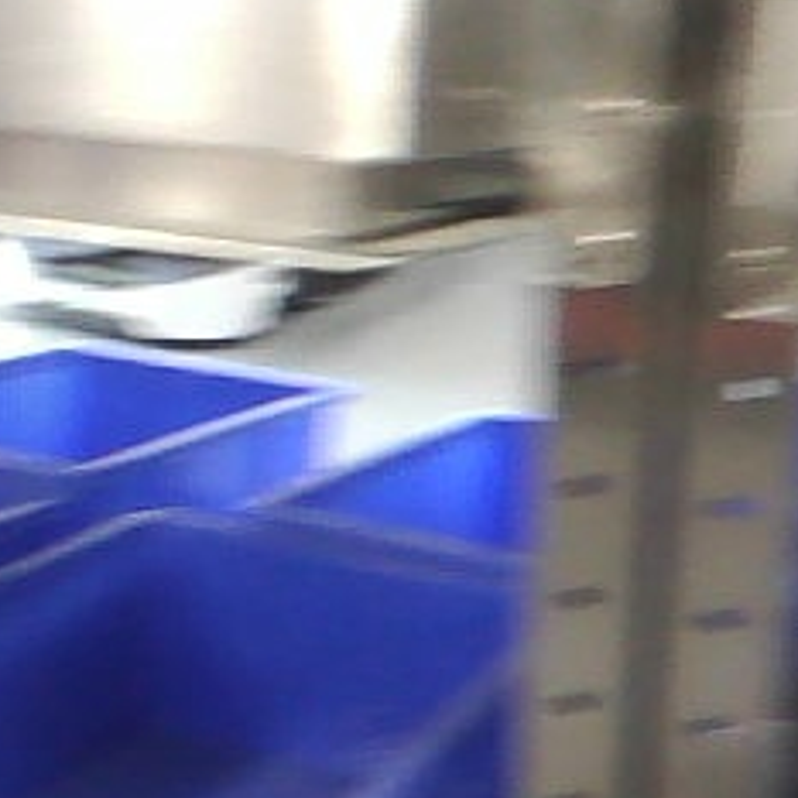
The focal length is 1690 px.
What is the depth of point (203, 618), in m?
1.255
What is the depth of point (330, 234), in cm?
56.8
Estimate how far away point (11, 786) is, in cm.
110.0
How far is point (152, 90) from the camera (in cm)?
54.6
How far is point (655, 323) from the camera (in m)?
0.638
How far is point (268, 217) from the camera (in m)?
0.576
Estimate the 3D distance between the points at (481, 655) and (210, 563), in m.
0.220
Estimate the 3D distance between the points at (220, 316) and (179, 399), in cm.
120.5
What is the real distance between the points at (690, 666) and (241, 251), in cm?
25.7
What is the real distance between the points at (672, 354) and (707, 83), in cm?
10.2
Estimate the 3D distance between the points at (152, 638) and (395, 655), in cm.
18.9
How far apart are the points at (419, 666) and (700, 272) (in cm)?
60.5
